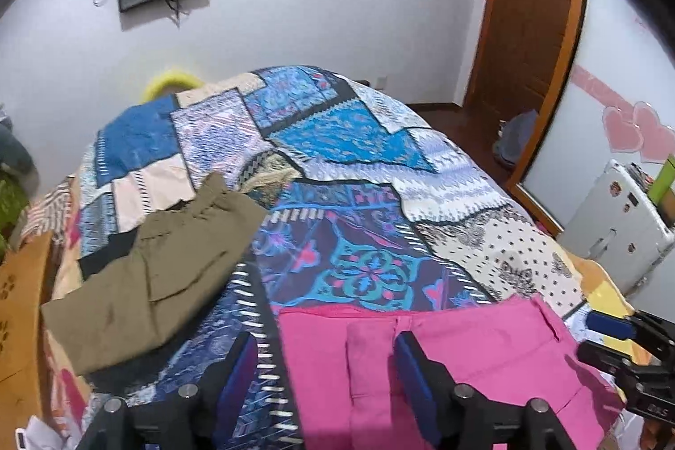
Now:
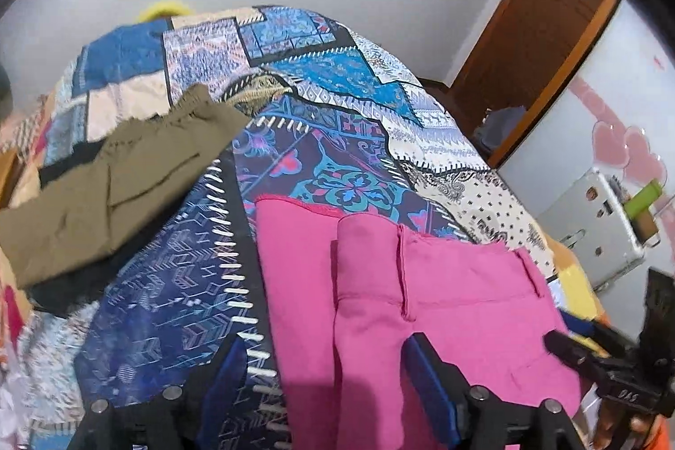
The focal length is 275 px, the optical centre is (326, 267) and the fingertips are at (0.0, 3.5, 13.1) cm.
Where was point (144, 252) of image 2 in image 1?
[190, 347]
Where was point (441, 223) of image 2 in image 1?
[457, 289]
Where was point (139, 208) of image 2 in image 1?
[179, 305]
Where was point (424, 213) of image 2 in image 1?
[440, 282]
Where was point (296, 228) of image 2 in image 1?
[315, 334]
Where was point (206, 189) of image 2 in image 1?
[236, 294]
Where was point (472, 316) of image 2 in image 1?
[487, 383]
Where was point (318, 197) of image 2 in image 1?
[337, 289]
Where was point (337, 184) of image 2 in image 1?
[355, 270]
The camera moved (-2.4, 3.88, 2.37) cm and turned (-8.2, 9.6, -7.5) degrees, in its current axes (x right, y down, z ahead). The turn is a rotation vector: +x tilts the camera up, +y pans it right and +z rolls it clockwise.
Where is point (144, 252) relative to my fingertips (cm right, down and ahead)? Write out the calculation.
Same point in image 1: (190, 347)
Lens distortion: too large to triangulate
Depth by eye: about 20.6 cm
Right of the camera: about -16.3 cm
Down from the camera: about -1.3 cm
Offset = (right, down, depth) - fingertips = (-16.3, -1.3, 20.6) - (0.0, 3.5, 13.1) = (-16.3, -4.8, 7.5) cm
Between the fingers? no
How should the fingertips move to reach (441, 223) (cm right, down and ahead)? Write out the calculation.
Same point in image 1: (457, 289)
Lens distortion: too large to triangulate
Depth by eye: about 23.6 cm
Right of the camera: about 10.6 cm
Down from the camera: about -4.0 cm
Offset = (right, down, depth) - fingertips = (10.6, -4.0, 23.6) - (0.0, 3.5, 13.1) = (10.6, -7.5, 10.5) cm
Between the fingers? no
